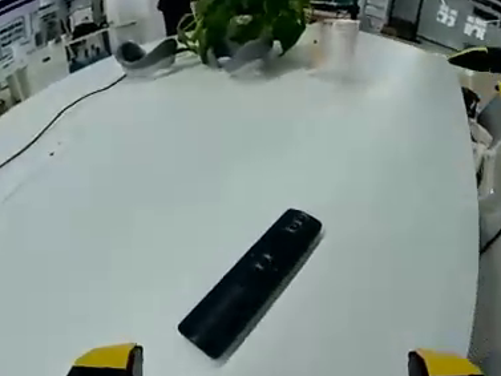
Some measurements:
Prompt: If the camera may only move in a straight line, which of the slim black rectangular remote control or the leafy green potted plant is the shorter trip to bump?
Response: the slim black rectangular remote control

Prompt: Which statement about distance from the camera is true: the slim black rectangular remote control is nearer or the leafy green potted plant is nearer?
Response: the slim black rectangular remote control is nearer

